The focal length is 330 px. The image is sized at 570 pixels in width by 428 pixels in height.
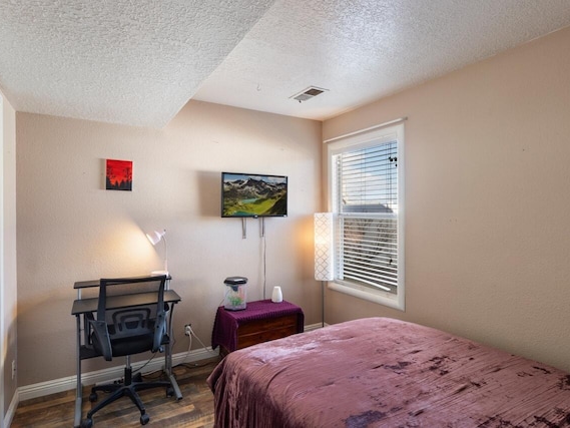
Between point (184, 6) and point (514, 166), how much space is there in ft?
7.20

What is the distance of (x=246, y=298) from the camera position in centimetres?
343

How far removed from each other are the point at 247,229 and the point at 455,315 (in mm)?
2026

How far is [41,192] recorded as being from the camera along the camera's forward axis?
259 cm

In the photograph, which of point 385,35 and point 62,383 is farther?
point 62,383

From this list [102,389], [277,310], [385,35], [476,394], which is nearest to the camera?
[476,394]

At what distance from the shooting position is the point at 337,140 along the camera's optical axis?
3.73 m

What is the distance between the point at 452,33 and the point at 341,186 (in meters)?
1.97

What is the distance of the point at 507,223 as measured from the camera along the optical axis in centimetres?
227

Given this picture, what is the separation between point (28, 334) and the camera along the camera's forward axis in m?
2.54

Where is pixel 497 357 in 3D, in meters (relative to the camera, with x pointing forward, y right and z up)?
(2.02, 1.27, -0.86)

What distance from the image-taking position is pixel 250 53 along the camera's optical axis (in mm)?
2269

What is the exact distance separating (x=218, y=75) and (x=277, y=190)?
1.33 meters

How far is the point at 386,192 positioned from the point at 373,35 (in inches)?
61.1

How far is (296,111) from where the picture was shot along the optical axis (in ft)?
11.8

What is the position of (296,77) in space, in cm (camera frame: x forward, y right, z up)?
(267, 9, 111)

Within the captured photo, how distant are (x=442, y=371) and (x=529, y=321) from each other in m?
0.81

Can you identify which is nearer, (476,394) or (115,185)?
(476,394)

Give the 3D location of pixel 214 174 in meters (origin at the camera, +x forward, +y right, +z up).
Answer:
(3.30, -0.71, 0.39)

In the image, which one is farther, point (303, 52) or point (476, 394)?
point (303, 52)

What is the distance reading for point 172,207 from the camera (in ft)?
10.2

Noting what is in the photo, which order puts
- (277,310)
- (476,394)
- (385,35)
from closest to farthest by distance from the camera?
(476,394)
(385,35)
(277,310)

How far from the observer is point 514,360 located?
78.6 inches
